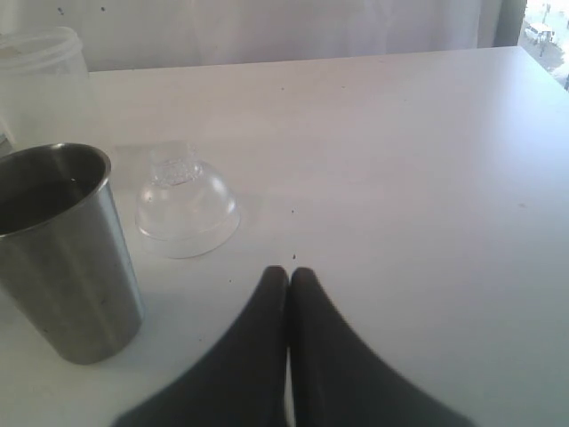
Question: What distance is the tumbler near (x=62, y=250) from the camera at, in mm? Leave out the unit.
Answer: 229

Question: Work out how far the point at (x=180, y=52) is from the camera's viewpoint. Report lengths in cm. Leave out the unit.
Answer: 79.6

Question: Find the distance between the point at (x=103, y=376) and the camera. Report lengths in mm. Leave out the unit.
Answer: 289

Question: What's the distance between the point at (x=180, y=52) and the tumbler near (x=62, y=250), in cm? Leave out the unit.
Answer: 63.9

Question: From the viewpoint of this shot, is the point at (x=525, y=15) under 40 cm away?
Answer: No

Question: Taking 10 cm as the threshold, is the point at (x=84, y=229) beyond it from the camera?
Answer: Yes

